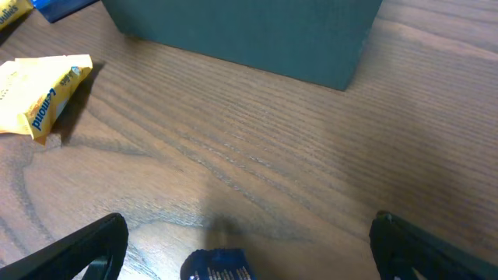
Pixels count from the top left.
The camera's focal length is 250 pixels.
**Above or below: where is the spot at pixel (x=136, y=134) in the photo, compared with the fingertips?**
above

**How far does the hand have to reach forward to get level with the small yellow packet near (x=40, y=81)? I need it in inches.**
4.1

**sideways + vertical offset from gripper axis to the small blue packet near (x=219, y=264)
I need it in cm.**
1.3 to the left, 3.2 down

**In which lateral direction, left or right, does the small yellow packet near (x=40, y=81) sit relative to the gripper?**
left

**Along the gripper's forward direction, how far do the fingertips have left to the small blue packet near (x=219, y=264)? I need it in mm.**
11

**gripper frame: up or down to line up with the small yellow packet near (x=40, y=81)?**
up

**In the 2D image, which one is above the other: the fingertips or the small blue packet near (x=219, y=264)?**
the fingertips

